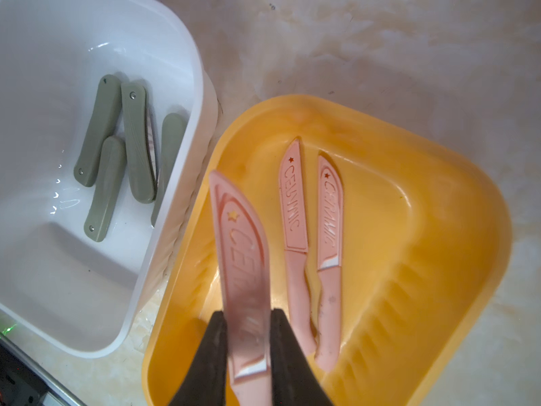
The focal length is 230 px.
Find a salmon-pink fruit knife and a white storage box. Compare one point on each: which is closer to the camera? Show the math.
Salmon-pink fruit knife: at (241, 246), depth ≈ 9.1 cm
White storage box: at (24, 105), depth ≈ 19.2 cm
Compare the depths: 9.1 < 19.2
Answer: salmon-pink fruit knife
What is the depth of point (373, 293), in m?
0.192
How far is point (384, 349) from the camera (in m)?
0.162
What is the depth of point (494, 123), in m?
0.162
